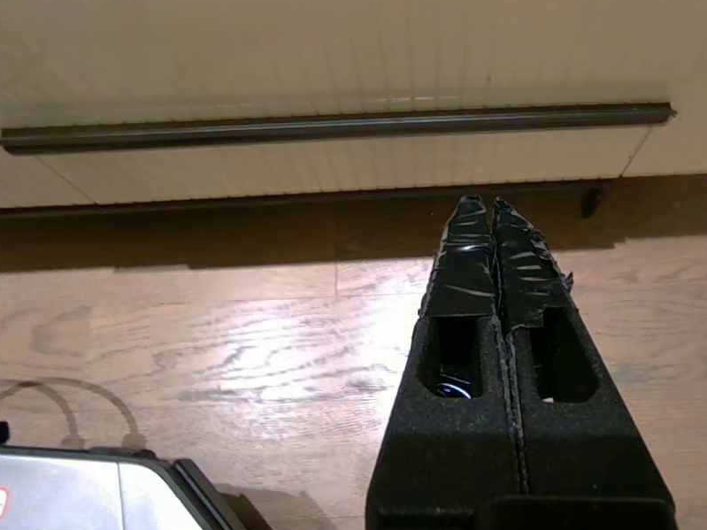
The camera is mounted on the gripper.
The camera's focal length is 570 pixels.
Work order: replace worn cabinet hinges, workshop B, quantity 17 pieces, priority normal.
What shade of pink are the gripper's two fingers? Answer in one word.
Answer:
Black
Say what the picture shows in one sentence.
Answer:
A black gripper points toward a cream, ribbed furniture front with a long dark handle, above a shiny wooden floor.
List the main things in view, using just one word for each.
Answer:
Gripper, cabinet, handle, floor
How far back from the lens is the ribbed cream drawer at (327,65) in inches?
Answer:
17.2 inches.
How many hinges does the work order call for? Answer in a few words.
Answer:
17 pieces
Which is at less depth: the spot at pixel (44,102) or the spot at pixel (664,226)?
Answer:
The spot at pixel (44,102).
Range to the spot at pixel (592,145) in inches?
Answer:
21.5 inches.
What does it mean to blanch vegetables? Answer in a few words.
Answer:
Boil briefly, then chill quickly
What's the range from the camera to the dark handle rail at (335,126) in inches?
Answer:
19.8 inches.
